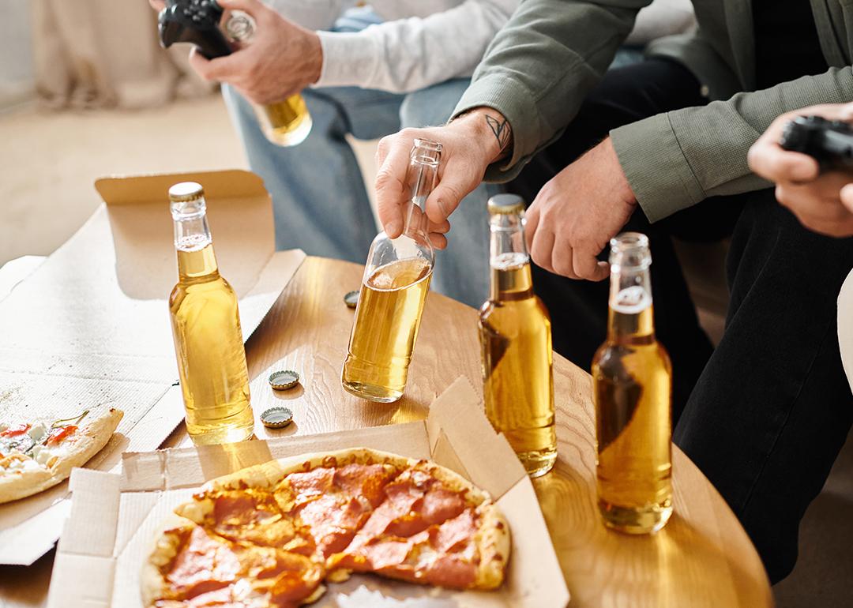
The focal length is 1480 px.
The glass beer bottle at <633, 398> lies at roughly one hundred eight centimetres from the camera.
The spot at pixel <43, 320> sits one hundred fifty centimetres from the camera.
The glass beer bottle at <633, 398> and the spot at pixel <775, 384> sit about thirty-one centimetres from each other.
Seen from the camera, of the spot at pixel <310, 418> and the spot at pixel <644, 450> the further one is the spot at pixel <310, 418>.
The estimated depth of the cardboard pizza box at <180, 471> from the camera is one hundred twenty centimetres.
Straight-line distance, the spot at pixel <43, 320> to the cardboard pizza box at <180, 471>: thirty-eight centimetres.
